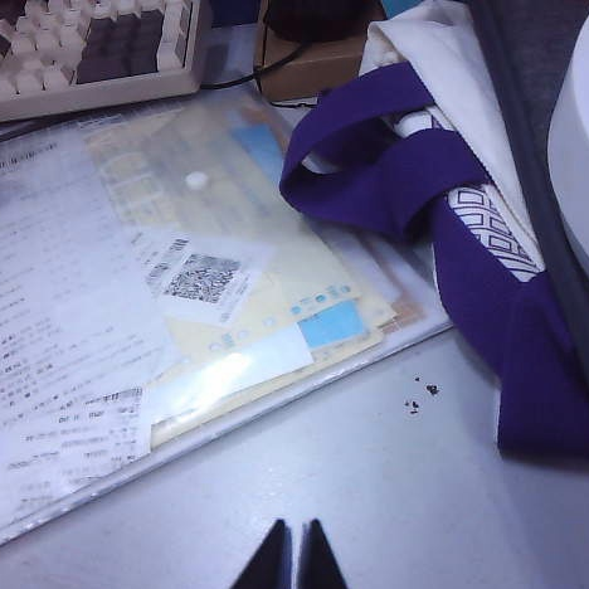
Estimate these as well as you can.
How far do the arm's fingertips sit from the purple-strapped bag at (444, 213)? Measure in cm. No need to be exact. ~17 cm.
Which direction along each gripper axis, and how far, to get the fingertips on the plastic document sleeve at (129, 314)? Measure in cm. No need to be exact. Left: 10 cm; down: 6 cm; forward: 16 cm.
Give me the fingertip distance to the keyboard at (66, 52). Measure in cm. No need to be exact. ~45 cm.
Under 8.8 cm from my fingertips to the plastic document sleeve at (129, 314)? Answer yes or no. No.
